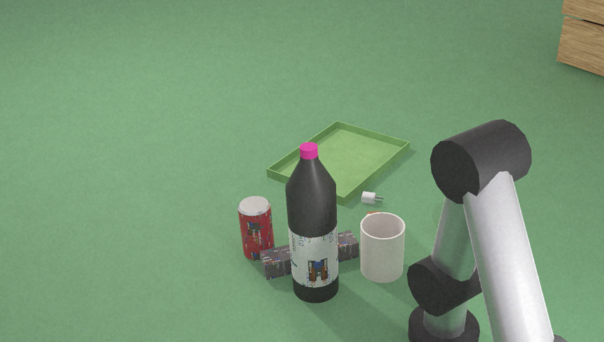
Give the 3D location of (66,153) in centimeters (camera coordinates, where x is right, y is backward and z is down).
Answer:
(-65.5, -164.4, -4.9)

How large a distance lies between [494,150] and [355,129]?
0.899 metres

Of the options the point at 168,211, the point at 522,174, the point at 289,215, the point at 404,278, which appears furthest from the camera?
the point at 168,211

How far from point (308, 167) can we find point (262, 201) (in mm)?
231

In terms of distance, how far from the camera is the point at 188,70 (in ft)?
6.954

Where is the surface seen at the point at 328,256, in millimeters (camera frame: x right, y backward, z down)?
(48, -1053, 152)

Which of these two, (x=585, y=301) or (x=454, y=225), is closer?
(x=454, y=225)

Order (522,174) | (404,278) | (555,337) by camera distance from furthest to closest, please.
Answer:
(404,278), (522,174), (555,337)

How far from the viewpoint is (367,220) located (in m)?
1.149

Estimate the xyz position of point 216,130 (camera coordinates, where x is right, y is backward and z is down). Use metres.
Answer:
(-0.249, -1.718, -0.119)

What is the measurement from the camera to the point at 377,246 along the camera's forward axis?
1.095 metres

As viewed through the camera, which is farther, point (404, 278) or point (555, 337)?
point (404, 278)

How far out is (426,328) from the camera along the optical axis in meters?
0.985

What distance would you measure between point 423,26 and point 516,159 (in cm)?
174.5

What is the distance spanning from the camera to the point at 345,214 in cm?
133.5

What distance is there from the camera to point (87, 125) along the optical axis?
1.785 metres

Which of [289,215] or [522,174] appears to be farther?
[289,215]

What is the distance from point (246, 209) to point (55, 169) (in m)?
0.689

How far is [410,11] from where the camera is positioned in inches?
101.50

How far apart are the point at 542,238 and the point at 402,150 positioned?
42.9 cm

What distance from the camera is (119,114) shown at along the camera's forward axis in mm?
1842

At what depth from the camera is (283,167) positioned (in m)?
1.514

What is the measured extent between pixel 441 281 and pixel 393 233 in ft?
0.936
